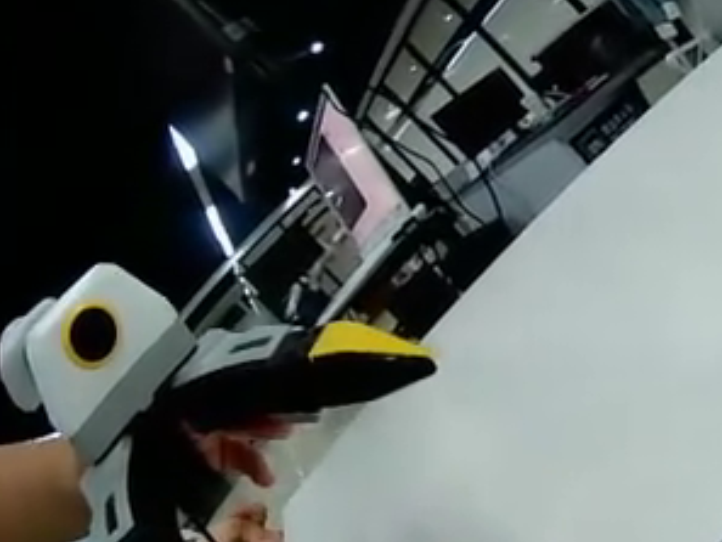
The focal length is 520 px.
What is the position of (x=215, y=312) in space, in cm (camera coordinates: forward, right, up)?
(535.1, -156.3, -36.8)

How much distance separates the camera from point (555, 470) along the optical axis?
8.08 inches

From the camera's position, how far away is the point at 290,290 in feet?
11.709

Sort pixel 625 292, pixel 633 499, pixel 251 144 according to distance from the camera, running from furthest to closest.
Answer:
pixel 251 144 → pixel 625 292 → pixel 633 499

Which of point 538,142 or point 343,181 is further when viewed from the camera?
point 538,142

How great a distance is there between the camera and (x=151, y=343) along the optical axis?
0.221m

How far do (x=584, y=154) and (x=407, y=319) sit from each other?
1.967 m

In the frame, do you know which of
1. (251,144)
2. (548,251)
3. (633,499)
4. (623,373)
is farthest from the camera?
(251,144)

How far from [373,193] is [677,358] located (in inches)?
25.06

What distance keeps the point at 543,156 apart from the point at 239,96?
1587mm

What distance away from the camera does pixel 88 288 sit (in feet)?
0.680

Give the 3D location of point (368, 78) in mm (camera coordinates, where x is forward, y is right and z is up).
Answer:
(4796, -26, 1869)

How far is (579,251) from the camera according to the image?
0.425 metres

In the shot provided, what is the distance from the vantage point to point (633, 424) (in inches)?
7.31

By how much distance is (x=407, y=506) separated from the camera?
29.9cm

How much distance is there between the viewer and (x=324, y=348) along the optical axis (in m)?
0.186

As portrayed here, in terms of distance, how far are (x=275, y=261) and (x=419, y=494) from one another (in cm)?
327.3

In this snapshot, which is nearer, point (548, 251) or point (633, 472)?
point (633, 472)

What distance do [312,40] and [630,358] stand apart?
13.903ft

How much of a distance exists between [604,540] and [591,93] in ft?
6.882

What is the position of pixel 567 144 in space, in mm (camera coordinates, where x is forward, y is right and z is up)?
(1863, 764, 523)

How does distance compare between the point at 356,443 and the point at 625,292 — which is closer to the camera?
the point at 625,292

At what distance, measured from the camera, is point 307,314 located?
3.771 meters
